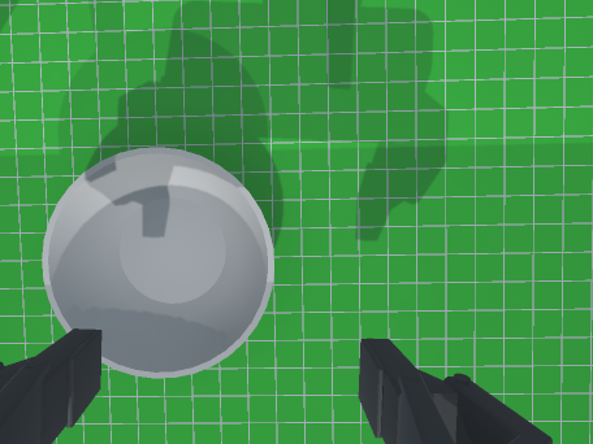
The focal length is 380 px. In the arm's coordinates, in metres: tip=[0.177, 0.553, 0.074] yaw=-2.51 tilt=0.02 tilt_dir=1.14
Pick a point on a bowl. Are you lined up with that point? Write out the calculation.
Bowl: at (159, 261)
Spot straight below the gripper: (238, 319)
Error right in the image ≈ -0.046 m
Error up in the image ≈ 0.023 m
Image right, in the arm's axes = (cos(yaw), sin(yaw)) = (cos(-2.51), sin(-2.51)) = (-0.807, -0.590)
Image up, in the arm's axes = (-sin(yaw), cos(yaw)) = (0.590, -0.807)
Move = error right × image right + error up × image up = -0.046 × (-0.807, -0.590) + 0.023 × (0.590, -0.807) = (0.051, 0.009) m
New position = tip + move = (0.177, 0.553) + (0.051, 0.009) = (0.228, 0.562) m
Distance to move = √(0.051² + 0.009²) = 0.052 m
Lined up (within 0.02 m)? 0.052 ≥ 0.02, so no
